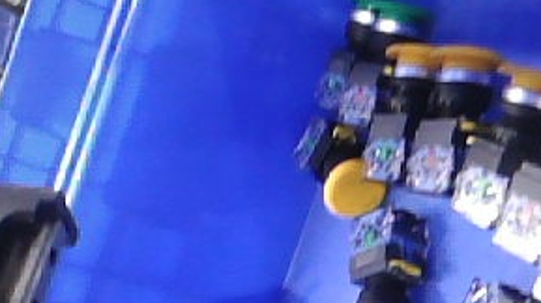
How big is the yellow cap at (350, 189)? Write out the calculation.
Physical size ≈ 3.1 cm
Edge pixels: (332, 170), (369, 210)
Size in pixels = √((369 − 332)² + (210 − 170)²) = 54 px
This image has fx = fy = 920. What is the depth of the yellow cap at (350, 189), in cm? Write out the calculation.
Distance = focal length × physical size / size in pixels = 920 × 3.1 / 54 = 52.8 cm
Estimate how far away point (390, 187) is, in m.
0.527
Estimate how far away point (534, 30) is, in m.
0.455
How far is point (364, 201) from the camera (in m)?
0.526
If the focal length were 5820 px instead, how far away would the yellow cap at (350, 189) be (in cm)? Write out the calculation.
Distance = focal length × physical size / size in pixels = 5820 × 3.1 / 54 = 334.1 cm
